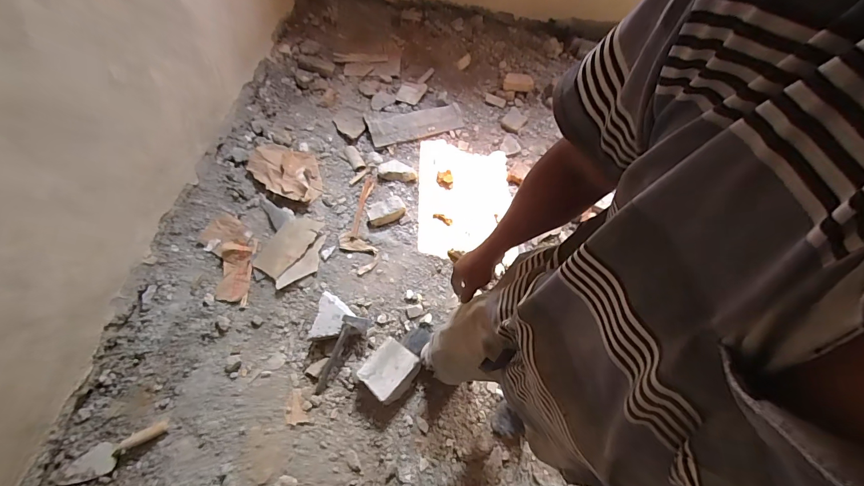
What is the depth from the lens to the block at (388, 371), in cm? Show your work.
Edges: (412, 351), (372, 394)
Actual size across the line of sight ≈ 18.5 cm
Size in the image = √((412 - 372)² + (394 - 351)²) = 59 px
Focal length ≈ 380 px
Distance from the camera = focal length × actual size / size in the image = 380 × 18.5 / 59 = 119.2 cm
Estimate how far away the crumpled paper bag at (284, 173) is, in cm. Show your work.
Edges: (246, 163), (322, 184)
Actual size across the line of sight ≈ 31.5 cm
Size in the image = √((322 - 246)² + (184 - 163)²) = 79 px
Distance from the camera = focal length × actual size / size in the image = 380 × 31.5 / 79 = 151.5 cm
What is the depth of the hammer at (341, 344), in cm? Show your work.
Edges: (351, 316), (318, 395)
Actual size across the line of sight ≈ 28.2 cm
Size in the image = √((351 - 318)² + (395 - 316)²) = 86 px
Distance from the camera = focal length × actual size / size in the image = 380 × 28.2 / 86 = 124.6 cm
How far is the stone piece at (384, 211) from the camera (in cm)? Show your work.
Edges: (367, 221), (405, 205)
Actual size across the line of sight ≈ 15.3 cm
Size in the image = √((405 - 367)² + (221 - 205)²) = 41 px
Distance from the camera = focal length × actual size / size in the image = 380 × 15.3 / 41 = 141.8 cm
